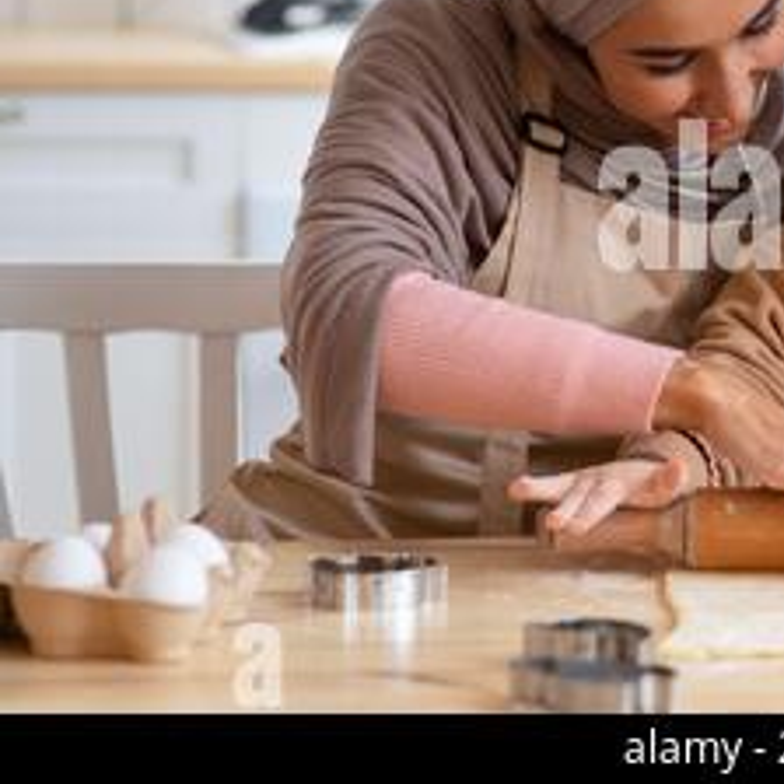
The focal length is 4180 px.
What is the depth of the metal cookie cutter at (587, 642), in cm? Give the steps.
Edges: (522, 635), (652, 642)
Real size across the view ~ 6.3 cm
Size in the image = sqrt((652 - 522)**2 + (642 - 635)**2) = 130 px
Distance = focal length * real size / size in the image = 4180 * 6.3 / 130 = 202.6 cm
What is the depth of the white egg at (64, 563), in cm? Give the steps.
Edges: (21, 567), (108, 576)
Real size across the view ~ 4.3 cm
Size in the image = sqrt((108 - 21)**2 + (576 - 567)**2) = 87 px
Distance = focal length * real size / size in the image = 4180 * 4.3 / 87 = 206.6 cm
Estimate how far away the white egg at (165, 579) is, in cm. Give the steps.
Edges: (121, 582), (210, 582)
Real size across the view ~ 4.3 cm
Size in the image = 210 - 121 = 89 px
Distance = focal length * real size / size in the image = 4180 * 4.3 / 89 = 202.0 cm
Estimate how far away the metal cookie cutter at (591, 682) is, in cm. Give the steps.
Edges: (510, 684), (673, 687)
Real size across the view ~ 7.6 cm
Size in the image = sqrt((673 - 510)**2 + (687 - 684)**2) = 163 px
Distance = focal length * real size / size in the image = 4180 * 7.6 / 163 = 194.9 cm
